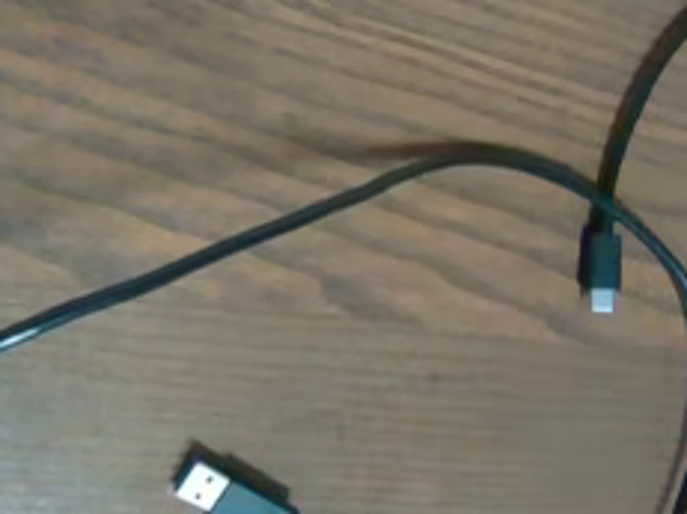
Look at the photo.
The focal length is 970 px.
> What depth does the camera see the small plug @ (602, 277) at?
About 0.367 meters.
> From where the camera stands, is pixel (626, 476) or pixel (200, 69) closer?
Pixel (200, 69).
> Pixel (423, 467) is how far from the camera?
About 0.334 meters.
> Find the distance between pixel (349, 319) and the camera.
About 0.314 meters.
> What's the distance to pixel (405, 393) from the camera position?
About 0.328 meters.
